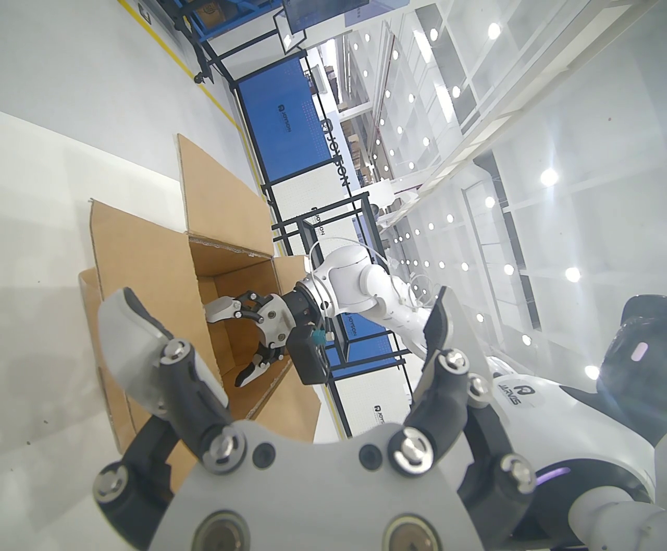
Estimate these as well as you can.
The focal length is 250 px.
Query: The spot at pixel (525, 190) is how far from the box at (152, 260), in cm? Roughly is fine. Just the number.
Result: 533
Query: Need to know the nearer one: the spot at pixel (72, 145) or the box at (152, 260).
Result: box at (152, 260)
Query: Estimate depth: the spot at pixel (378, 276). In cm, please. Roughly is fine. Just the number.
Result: 40
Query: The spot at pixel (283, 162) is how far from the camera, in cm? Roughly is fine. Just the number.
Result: 327
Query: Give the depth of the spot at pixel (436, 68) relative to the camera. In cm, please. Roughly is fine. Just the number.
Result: 409
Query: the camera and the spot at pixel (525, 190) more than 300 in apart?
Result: No.
